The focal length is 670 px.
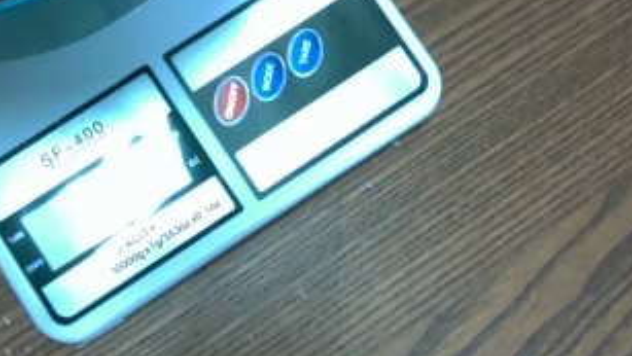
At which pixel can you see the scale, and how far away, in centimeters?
[202,145], 20.9 centimeters

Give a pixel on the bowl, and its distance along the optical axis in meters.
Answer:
(79, 3), 0.139 meters

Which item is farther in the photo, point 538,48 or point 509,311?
point 538,48

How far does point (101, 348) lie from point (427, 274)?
0.11 m

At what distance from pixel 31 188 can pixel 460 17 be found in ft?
0.52

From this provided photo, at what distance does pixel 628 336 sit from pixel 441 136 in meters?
0.09

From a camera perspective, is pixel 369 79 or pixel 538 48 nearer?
pixel 369 79

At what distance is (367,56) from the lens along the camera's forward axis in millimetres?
223

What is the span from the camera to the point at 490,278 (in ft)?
0.76

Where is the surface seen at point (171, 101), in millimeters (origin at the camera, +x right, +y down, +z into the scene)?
(-46, -24, 209)

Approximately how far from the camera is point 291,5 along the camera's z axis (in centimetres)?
22.0

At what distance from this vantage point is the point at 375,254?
22.7cm

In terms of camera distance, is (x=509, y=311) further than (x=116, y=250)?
Yes

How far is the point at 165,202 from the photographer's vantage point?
8.07 inches

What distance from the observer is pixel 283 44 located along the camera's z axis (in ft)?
0.71

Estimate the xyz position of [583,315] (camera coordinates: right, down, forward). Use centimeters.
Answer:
(8.3, 4.4, 23.2)

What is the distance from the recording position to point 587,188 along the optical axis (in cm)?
24.1

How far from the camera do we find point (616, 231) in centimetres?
23.9

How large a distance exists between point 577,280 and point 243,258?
0.11 m
